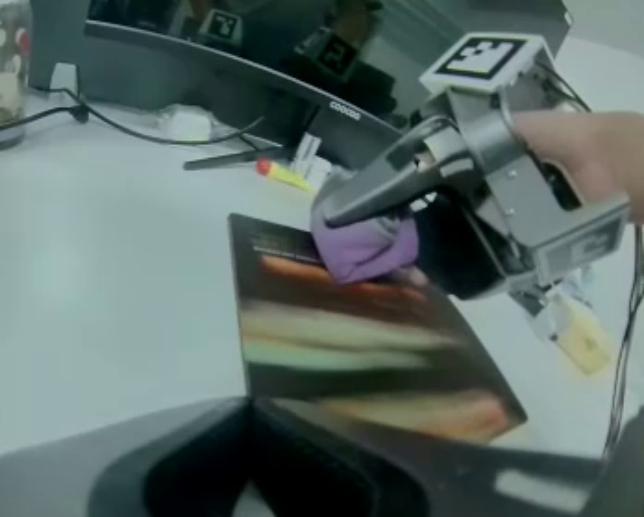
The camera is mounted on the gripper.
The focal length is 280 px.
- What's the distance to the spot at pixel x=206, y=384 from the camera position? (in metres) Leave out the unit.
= 0.107
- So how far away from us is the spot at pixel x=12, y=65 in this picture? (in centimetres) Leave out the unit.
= 10.7
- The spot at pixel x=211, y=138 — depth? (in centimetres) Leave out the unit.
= 32.9
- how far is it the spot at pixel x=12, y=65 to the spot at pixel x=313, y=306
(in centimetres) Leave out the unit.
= 30.8
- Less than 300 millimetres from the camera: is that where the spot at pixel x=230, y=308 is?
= Yes.
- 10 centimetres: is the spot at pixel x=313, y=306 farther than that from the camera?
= Yes.
